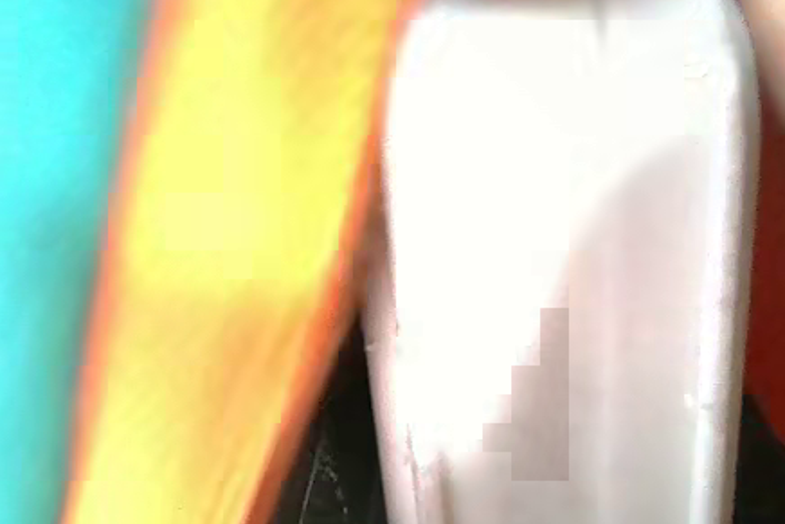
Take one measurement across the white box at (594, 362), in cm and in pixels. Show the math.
Real size ≈ 3.1 cm
Edge pixels: (368, 350), (740, 370)
Size in pixels = √((740 − 368)² + (370 − 350)²) = 373 px
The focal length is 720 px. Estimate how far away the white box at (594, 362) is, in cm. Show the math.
Distance from the camera = focal length × real size / size in pixels = 720 × 3.1 / 373 = 6.0 cm
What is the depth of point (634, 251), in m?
0.057
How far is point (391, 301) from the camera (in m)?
0.058
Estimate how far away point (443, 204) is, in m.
0.057
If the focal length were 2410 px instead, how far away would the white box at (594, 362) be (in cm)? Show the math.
Distance from the camera = focal length × real size / size in pixels = 2410 × 3.1 / 373 = 20.0 cm
